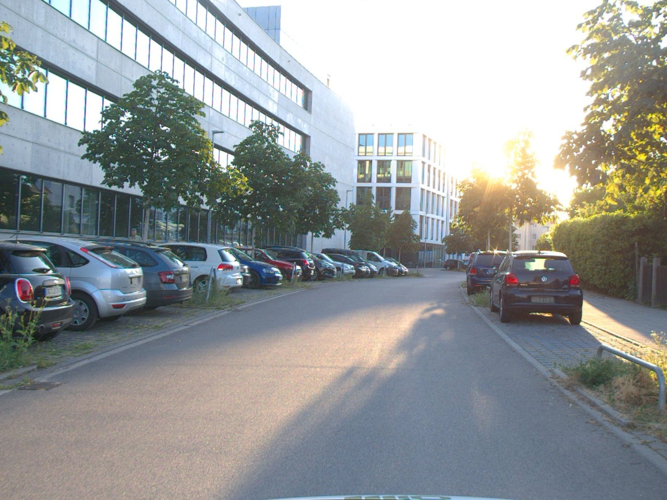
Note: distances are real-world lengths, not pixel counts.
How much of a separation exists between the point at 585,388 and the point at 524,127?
44.9 feet

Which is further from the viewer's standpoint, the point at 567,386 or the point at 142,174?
the point at 142,174

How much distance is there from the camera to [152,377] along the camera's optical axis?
308 inches

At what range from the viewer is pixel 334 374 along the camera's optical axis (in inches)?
315

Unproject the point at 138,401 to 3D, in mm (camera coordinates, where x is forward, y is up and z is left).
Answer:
(6522, -1382, 1862)

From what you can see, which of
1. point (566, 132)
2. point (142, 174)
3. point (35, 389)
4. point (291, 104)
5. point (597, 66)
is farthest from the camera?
point (291, 104)

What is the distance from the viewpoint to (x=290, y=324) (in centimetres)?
1325

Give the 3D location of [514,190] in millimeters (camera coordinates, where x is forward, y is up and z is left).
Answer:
(17944, 1535, -4872)

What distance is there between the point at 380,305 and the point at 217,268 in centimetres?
450

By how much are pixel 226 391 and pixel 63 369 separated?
2511 millimetres

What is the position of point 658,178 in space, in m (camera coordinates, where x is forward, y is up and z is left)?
(6.75, 0.70, -3.32)

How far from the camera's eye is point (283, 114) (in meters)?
48.0

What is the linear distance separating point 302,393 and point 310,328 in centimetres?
555

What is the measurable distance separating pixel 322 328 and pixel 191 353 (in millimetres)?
3462

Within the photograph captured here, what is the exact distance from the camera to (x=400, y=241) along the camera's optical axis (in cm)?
6103

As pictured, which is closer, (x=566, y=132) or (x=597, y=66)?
(x=597, y=66)

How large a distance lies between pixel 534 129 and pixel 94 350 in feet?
46.8

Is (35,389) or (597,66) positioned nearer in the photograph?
(597,66)

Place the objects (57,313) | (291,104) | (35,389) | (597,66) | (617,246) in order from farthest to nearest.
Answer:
1. (291,104)
2. (617,246)
3. (57,313)
4. (35,389)
5. (597,66)

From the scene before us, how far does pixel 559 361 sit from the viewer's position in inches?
337

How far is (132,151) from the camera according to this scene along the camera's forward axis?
16.4 meters

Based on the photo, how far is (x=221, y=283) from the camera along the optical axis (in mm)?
17716

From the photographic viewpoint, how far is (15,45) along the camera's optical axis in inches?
350
